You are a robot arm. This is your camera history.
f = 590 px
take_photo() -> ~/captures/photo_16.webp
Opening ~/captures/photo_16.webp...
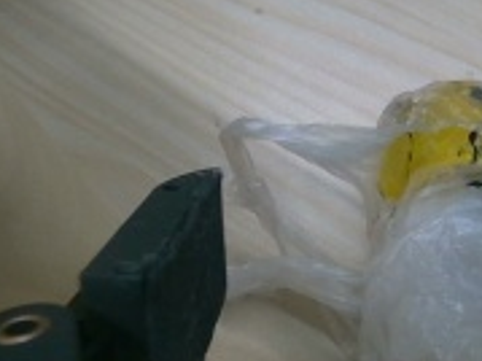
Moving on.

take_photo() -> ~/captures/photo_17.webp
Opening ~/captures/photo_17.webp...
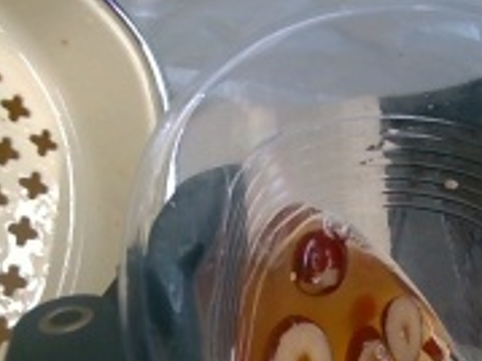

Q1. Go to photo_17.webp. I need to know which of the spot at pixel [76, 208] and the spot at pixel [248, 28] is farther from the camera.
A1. The spot at pixel [248, 28].

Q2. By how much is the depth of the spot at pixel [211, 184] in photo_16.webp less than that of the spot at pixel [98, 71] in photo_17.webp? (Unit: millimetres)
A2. 70mm.

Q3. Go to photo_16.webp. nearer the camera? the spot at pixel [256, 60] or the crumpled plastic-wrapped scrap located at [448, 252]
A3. The crumpled plastic-wrapped scrap located at [448, 252].

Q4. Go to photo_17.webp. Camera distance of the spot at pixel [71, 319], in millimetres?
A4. 76mm.

